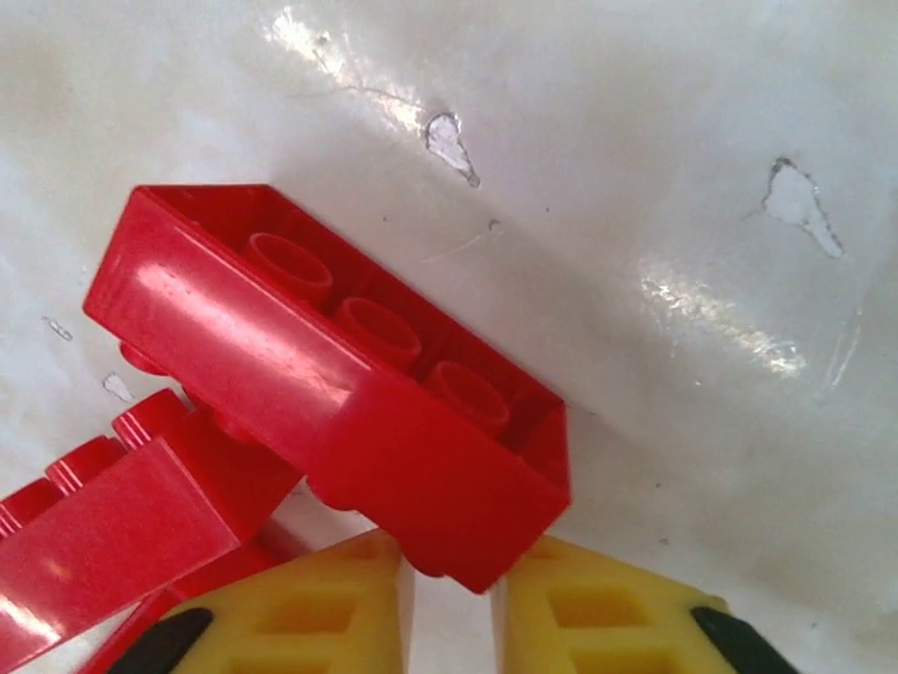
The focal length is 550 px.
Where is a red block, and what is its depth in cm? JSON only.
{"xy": [226, 291], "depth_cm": 6.5}
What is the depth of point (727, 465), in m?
0.092
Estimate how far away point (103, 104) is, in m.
0.094
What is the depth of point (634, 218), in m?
0.084
